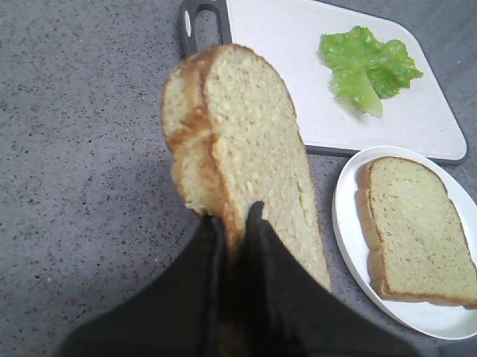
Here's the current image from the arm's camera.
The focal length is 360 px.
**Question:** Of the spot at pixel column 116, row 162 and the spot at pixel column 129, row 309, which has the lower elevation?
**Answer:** the spot at pixel column 116, row 162

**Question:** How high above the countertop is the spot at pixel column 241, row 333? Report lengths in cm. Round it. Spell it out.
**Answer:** sixteen centimetres

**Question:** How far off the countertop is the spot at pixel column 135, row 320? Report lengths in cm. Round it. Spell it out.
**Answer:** twenty centimetres

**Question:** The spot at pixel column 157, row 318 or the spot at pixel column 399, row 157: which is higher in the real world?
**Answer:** the spot at pixel column 157, row 318

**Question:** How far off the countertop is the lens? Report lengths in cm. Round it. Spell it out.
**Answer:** twenty-seven centimetres

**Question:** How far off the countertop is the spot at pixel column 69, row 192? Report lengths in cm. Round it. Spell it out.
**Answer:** zero centimetres

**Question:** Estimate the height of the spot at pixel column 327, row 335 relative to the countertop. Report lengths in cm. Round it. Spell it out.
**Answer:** twenty-one centimetres

